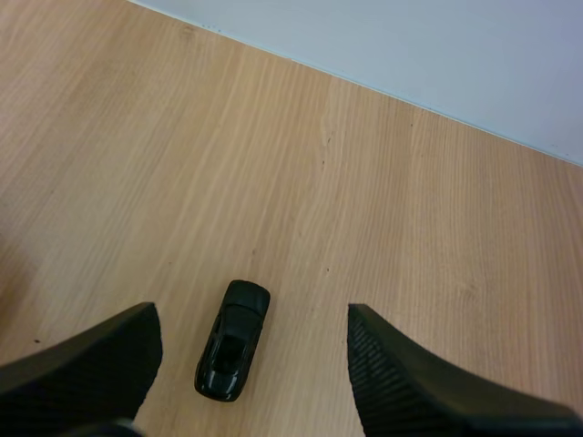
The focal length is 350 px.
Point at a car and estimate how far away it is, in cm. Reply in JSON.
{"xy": [234, 339], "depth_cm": 19.3}
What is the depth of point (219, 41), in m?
0.304
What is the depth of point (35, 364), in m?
0.071
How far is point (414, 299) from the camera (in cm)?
25.2
